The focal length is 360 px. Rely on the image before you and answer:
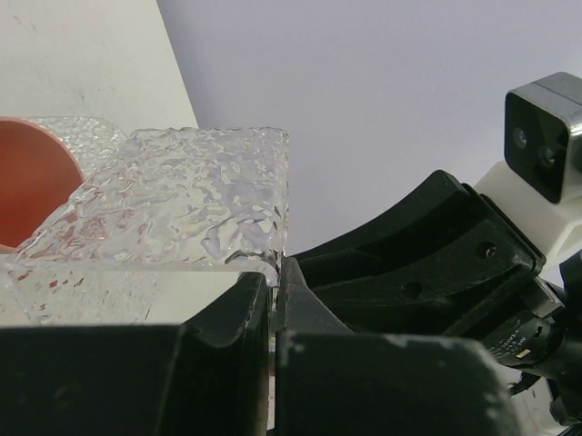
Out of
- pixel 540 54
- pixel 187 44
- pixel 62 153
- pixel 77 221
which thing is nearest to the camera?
pixel 77 221

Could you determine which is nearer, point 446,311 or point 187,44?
point 446,311

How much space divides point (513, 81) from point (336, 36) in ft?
0.923

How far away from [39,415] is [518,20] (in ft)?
2.189

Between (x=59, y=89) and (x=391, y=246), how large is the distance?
1.371 ft

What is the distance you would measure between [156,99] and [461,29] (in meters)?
0.476

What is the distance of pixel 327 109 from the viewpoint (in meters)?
0.621

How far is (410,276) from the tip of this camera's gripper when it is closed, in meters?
0.057

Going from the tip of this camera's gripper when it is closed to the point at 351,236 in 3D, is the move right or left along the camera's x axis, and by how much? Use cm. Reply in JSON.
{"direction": "right", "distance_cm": 3.6}

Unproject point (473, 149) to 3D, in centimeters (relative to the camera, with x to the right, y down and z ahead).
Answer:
(30.4, -12.0, 58.6)

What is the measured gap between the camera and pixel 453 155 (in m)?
0.598

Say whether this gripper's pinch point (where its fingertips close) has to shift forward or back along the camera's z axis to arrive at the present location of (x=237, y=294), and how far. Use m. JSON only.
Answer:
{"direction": "back", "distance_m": 0.052}

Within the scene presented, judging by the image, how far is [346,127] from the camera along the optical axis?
62.5 cm

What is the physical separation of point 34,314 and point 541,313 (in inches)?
7.25

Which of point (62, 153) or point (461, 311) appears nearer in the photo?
point (461, 311)

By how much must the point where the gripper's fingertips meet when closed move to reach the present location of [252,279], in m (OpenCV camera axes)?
(-0.006, 0.000, -0.040)

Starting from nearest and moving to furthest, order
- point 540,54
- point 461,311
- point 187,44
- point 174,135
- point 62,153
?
1. point 461,311
2. point 174,135
3. point 62,153
4. point 540,54
5. point 187,44

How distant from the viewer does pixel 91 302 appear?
5.33 inches

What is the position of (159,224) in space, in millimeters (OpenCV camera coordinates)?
(-41, 1, 113)

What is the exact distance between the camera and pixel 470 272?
139 millimetres

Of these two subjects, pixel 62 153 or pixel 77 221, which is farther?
pixel 62 153

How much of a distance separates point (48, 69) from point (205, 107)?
30.5cm

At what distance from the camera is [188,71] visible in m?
0.653

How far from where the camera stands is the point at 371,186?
2.140ft

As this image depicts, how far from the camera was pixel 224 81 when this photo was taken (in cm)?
64.7

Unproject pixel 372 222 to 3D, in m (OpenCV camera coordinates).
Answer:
(0.042, 0.000, 0.182)

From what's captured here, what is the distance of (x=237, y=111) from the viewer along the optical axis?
0.662 metres
